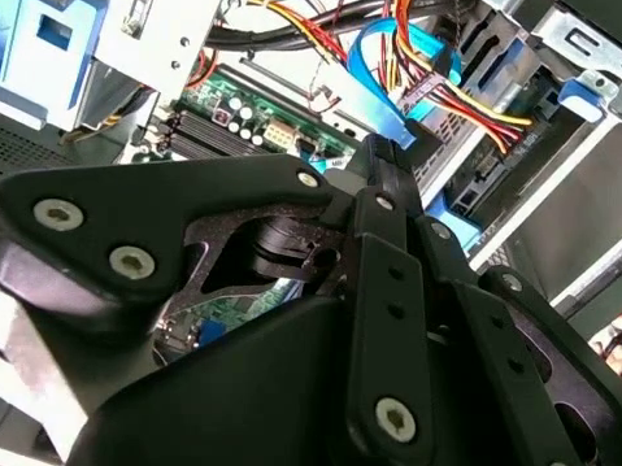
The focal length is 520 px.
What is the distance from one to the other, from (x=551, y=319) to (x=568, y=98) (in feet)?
0.364

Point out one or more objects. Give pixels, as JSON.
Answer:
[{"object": "blue cable", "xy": [357, 61]}]

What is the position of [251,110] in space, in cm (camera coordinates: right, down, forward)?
(-4.1, -8.5, 35.4)

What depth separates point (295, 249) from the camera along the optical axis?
11.7cm

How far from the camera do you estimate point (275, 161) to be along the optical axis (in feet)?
0.378

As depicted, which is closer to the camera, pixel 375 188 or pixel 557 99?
pixel 375 188

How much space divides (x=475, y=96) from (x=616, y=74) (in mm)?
64

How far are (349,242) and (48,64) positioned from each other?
146mm

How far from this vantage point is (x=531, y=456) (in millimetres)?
68

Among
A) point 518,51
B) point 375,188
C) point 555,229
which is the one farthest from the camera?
point 555,229

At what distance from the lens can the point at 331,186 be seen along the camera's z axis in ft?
0.411

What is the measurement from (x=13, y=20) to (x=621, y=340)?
0.508 m

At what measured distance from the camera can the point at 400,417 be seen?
0.218ft

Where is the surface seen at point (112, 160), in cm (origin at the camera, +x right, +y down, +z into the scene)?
(-14.6, -5.4, 38.5)

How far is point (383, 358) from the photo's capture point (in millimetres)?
73

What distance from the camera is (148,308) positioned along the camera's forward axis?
0.071m

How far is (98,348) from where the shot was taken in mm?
73

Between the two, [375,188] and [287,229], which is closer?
[287,229]
